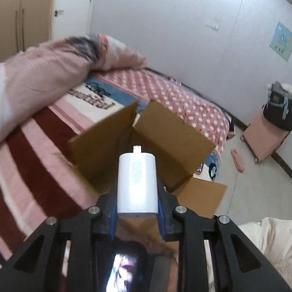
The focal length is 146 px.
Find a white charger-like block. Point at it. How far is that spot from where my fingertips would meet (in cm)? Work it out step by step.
Where the fingertips would meet: at (137, 183), depth ≈ 13.1 cm
White charger-like block: at (137, 185), depth ≈ 9.5 cm
Forward = object depth − fingertip depth = 9.5 − 13.1 = -3.6 cm
Right of the fingertips ≈ 0.1 cm
Down from the fingertips ≈ -0.7 cm
Distance = √(forward² + right² + down²) = √((-3.6)² + 0.1² + (-0.7)²) = 3.7 cm
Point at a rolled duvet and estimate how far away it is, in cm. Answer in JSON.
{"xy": [27, 79], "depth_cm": 36.9}
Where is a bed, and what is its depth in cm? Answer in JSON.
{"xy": [27, 150], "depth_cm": 34.1}
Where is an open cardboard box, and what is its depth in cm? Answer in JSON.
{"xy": [161, 136], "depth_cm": 27.2}
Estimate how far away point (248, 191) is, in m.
1.000
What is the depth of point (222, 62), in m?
1.319
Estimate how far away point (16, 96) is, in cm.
34.3
